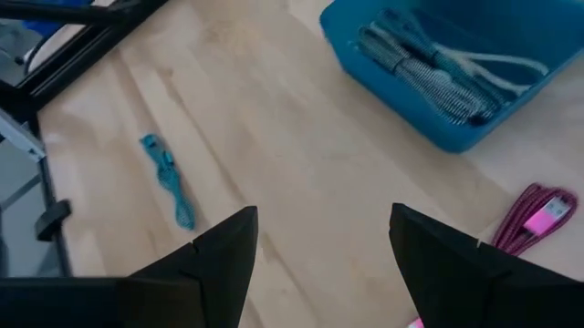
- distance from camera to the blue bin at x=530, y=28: 24.7 cm
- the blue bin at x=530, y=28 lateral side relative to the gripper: Right
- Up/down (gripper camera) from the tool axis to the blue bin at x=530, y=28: Up
